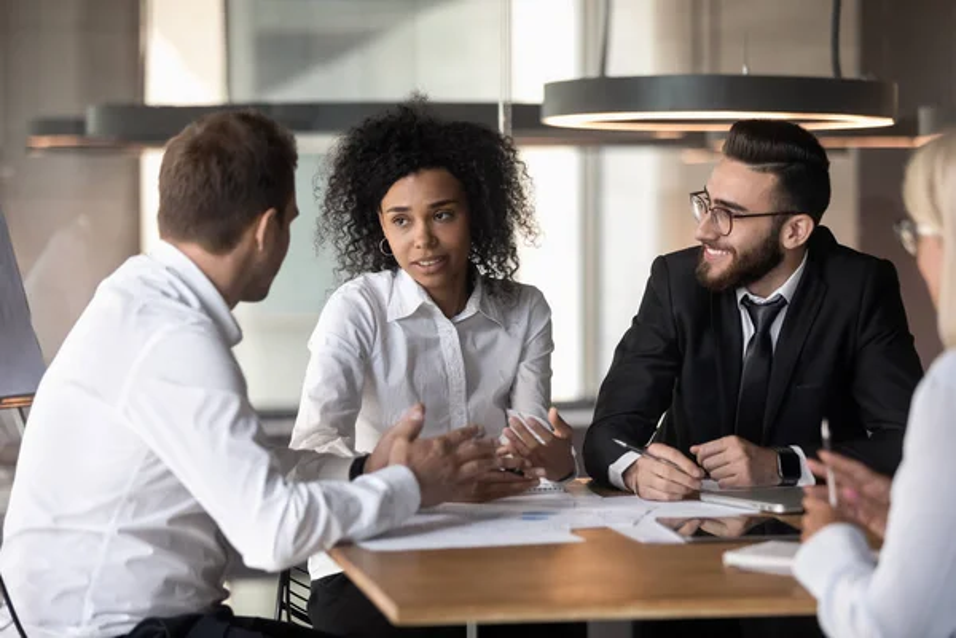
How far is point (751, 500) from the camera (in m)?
2.81
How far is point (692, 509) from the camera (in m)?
2.69
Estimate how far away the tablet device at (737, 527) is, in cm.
253.3
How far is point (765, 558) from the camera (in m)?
2.21
